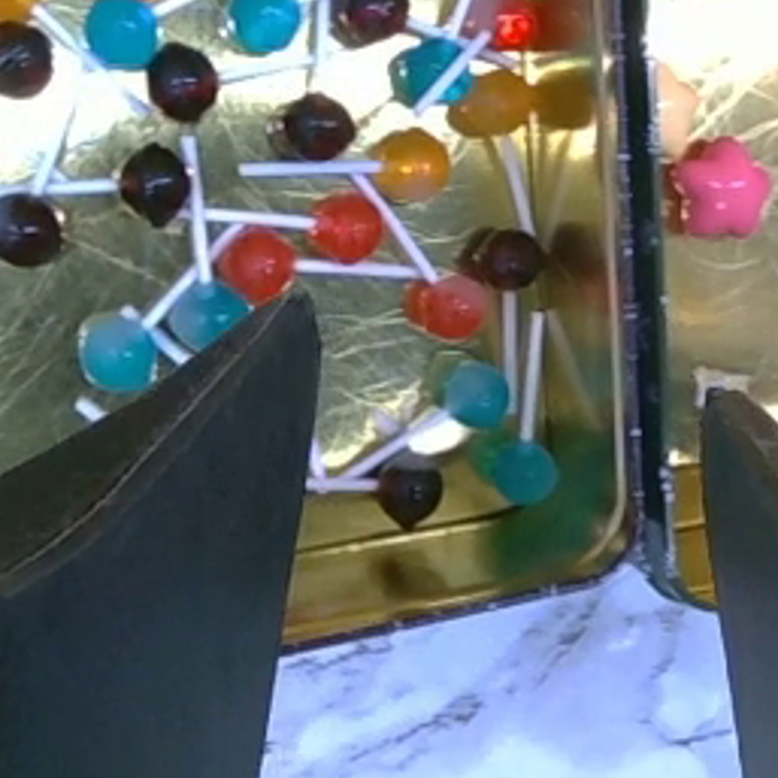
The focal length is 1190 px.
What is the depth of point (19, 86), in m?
0.226
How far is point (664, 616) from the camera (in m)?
0.291
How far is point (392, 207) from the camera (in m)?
0.257
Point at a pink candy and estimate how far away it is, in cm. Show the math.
Pixel: (718, 186)
Opposite edges: (720, 137), (720, 237)
Size in pixels = 237 − 137 = 100 px
True size ≈ 2.3 cm
Distance = focal length × true size / size in pixels = 1190 × 2.3 / 100 = 27.4 cm
